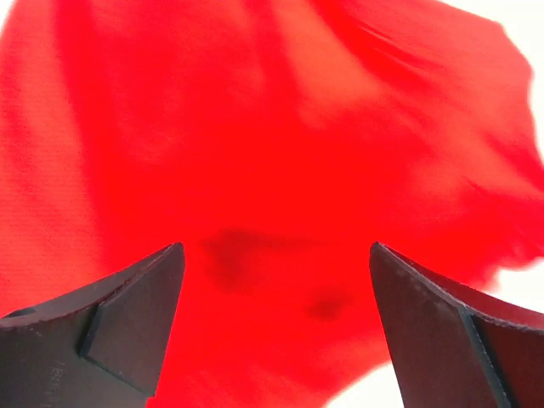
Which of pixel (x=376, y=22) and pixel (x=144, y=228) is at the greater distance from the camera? pixel (x=144, y=228)
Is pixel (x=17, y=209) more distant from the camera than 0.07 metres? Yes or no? yes
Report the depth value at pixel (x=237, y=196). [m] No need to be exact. 0.16 metres
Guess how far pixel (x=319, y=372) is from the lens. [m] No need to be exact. 0.20 metres
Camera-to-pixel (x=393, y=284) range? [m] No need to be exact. 0.12 metres
